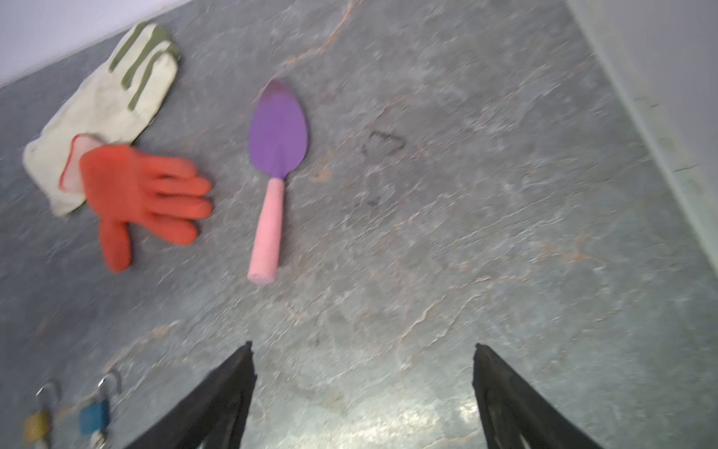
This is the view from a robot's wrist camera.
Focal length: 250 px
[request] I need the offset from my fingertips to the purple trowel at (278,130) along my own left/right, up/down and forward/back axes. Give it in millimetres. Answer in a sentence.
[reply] You'd move 94 millimetres to the left, 40 millimetres up and 238 millimetres forward.
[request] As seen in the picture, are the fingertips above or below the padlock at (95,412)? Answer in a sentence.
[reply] The fingertips appear above the padlock at (95,412) in the picture.
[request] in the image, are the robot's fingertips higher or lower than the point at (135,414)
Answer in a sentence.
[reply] The robot's fingertips are higher in the image.
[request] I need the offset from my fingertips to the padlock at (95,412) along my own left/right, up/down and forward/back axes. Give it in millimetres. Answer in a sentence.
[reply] You'd move 279 millimetres to the left, 205 millimetres down and 91 millimetres forward.
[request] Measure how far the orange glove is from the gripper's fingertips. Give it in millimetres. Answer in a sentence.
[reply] That's about 326 millimetres.
